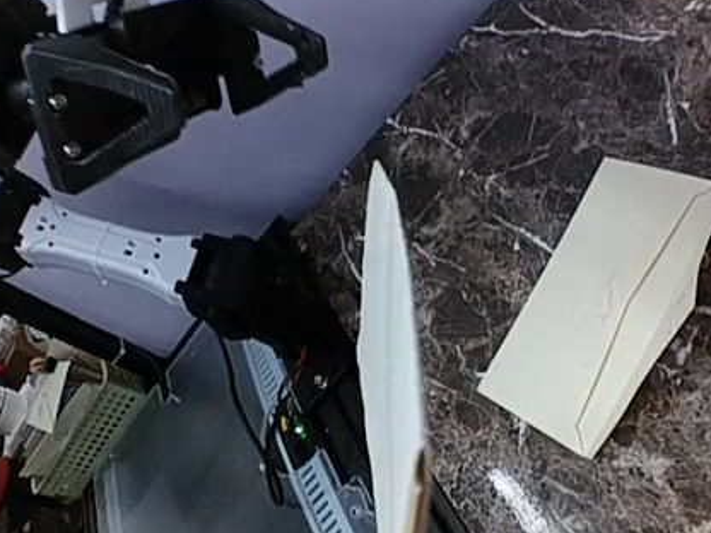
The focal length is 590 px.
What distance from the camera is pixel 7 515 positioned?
2944 mm

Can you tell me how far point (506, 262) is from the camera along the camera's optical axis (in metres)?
0.480

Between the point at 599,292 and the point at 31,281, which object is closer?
the point at 599,292

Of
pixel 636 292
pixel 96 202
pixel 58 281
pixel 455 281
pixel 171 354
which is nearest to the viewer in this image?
pixel 636 292

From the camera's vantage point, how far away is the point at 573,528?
33.3 centimetres

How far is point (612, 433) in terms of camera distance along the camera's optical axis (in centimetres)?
34.6

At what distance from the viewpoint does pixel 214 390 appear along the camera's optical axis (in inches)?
27.85

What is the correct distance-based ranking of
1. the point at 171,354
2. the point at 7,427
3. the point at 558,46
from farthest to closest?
the point at 7,427 > the point at 171,354 > the point at 558,46

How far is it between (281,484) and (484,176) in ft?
1.173

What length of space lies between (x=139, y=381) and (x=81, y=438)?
13.5 centimetres

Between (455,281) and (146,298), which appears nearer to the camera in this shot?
(455,281)

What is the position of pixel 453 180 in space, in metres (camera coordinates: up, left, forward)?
(0.086, -0.098, 0.576)

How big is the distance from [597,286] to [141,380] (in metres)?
0.672

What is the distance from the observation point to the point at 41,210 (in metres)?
0.544

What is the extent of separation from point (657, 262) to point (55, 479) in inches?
35.72

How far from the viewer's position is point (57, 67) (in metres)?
0.201

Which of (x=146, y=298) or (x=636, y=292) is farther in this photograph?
(x=146, y=298)

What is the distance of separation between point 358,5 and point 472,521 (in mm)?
586

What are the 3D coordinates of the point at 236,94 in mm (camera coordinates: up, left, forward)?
(88, 62, 289)

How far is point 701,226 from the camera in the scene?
0.361 metres

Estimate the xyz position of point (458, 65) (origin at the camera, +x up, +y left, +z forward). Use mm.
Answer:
(241, -122, 667)

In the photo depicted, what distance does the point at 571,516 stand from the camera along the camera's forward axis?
338 millimetres
